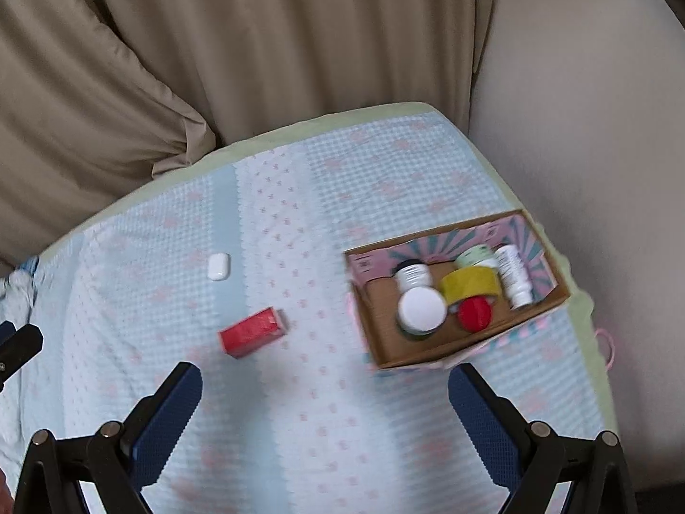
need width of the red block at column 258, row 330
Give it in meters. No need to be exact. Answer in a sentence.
The red block at column 258, row 330 has a width of 0.05 m.
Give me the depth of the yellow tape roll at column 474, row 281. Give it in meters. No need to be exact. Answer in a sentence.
The distance from the camera to the yellow tape roll at column 474, row 281 is 0.37 m.
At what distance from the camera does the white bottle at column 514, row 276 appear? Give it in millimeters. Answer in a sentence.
Seen from the camera, the white bottle at column 514, row 276 lies at a depth of 396 mm.
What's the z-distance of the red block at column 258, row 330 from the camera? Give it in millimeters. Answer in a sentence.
From the viewpoint of this photo, the red block at column 258, row 330 is 457 mm away.
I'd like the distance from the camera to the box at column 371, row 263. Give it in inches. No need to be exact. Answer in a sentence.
The camera is separated from the box at column 371, row 263 by 18 in.
